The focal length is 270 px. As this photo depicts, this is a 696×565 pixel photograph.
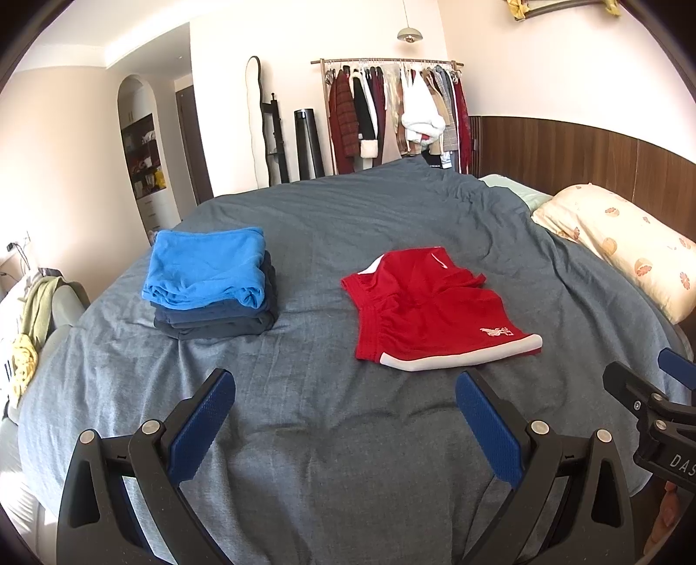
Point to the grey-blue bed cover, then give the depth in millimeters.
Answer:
[339,435], 277 millimeters

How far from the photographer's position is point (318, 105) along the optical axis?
1.584m

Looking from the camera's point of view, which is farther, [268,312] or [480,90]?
[480,90]

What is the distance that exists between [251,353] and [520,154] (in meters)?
1.545

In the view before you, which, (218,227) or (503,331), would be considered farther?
(218,227)

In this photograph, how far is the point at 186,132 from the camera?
2.745 metres

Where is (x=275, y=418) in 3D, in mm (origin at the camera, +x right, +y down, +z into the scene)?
(-87, 153, 300)

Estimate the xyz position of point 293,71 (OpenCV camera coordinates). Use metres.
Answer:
(-0.378, -1.628, 1.411)

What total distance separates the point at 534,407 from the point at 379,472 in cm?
20.4

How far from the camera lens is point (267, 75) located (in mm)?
1425

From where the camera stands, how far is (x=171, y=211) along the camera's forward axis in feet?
9.689

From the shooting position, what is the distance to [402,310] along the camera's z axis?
1.456 feet

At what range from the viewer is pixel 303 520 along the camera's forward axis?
0.187 metres

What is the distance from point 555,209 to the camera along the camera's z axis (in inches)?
24.80

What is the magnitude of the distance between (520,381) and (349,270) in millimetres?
422

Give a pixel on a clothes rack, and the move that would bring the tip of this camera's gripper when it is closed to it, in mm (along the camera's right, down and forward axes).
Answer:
(392, 113), offset (290, -1165, 1238)

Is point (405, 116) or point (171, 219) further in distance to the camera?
point (171, 219)

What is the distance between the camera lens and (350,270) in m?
0.602

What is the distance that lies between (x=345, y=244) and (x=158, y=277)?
18.76 inches
